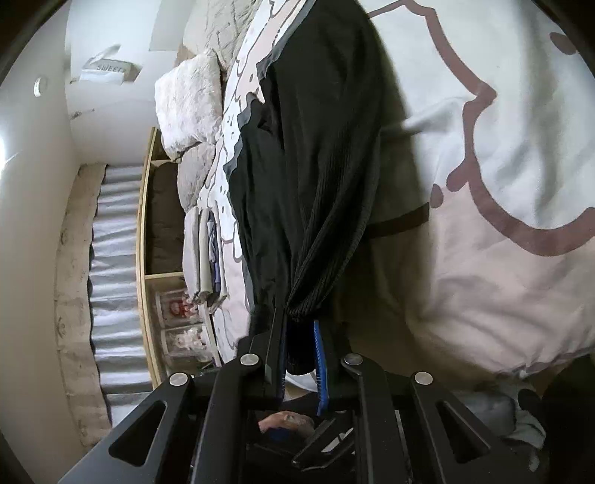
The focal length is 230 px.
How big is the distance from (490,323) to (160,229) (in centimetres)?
115.8

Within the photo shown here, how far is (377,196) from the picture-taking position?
0.164 metres

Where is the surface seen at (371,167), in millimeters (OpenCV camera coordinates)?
(46, -47, 134)

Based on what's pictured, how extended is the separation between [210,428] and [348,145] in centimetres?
16.3

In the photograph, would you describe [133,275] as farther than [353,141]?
Yes

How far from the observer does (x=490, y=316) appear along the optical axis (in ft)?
0.282

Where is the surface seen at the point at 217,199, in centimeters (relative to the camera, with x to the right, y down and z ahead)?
(-26.3, -14.2, 72.5)

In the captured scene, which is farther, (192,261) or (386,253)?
(192,261)

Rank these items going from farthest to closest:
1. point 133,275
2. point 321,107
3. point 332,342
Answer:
point 133,275 > point 321,107 > point 332,342

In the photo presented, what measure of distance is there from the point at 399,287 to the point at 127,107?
161.1cm

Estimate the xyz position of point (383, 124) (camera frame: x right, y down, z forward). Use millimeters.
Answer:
(63, -88, 147)

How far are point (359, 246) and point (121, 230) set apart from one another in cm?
144.2

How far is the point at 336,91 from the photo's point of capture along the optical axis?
0.179m

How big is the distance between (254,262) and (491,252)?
0.332 m

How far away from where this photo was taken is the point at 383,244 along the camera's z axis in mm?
160

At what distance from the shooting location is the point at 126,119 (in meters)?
1.002

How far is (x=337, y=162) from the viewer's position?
14.2cm

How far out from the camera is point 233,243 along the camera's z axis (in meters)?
0.551

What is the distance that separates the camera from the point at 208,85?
0.630 meters

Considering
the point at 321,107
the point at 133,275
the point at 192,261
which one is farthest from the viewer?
the point at 133,275

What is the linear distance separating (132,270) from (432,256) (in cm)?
135.8

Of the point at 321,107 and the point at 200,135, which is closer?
the point at 321,107

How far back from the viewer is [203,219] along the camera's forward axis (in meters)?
0.693
